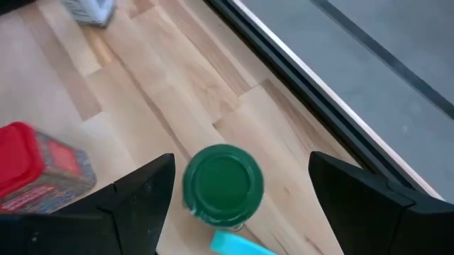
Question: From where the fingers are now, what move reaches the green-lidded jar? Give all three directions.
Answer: 0.5 inches to the left; 0.7 inches down; 0.3 inches forward

